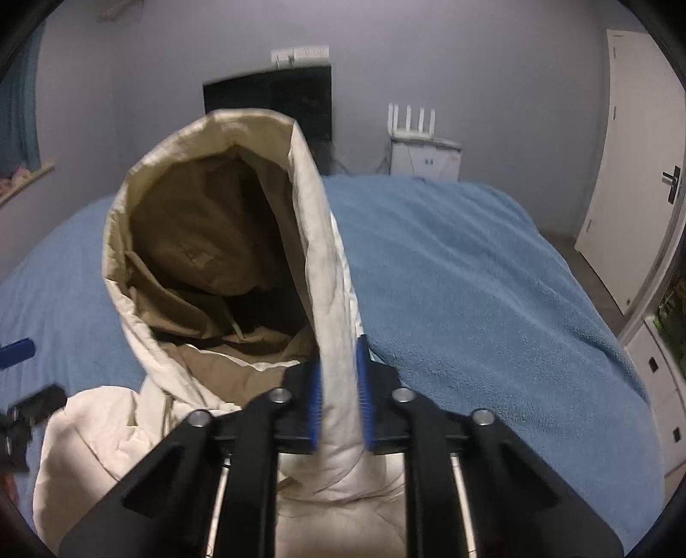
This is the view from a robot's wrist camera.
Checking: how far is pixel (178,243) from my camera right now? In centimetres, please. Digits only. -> 18
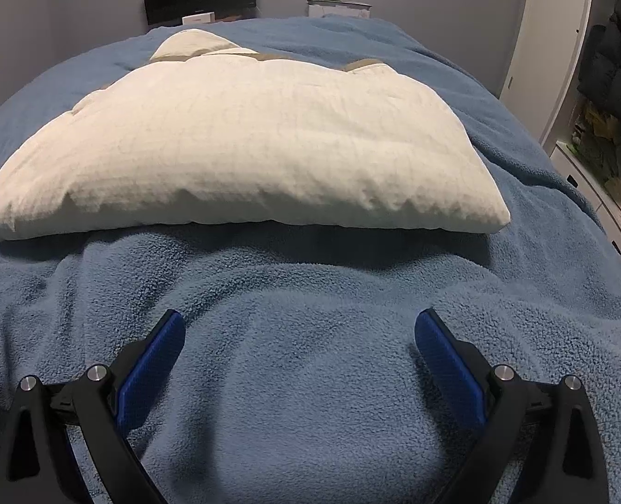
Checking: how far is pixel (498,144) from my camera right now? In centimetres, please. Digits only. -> 31
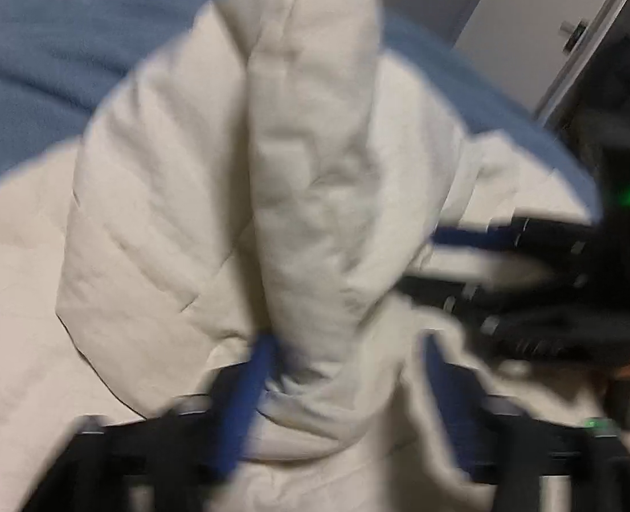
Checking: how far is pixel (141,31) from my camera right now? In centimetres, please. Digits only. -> 28
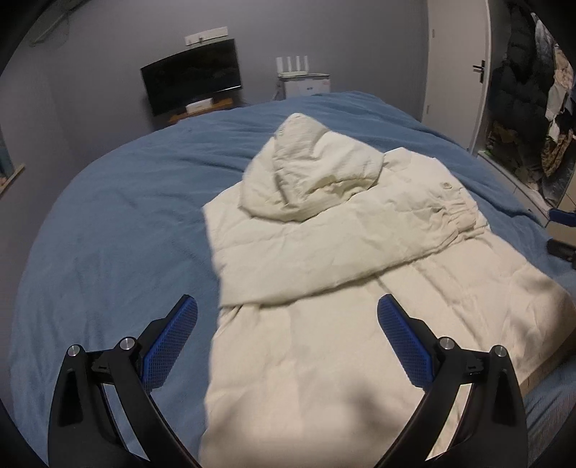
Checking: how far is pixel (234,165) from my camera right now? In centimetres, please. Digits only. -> 50
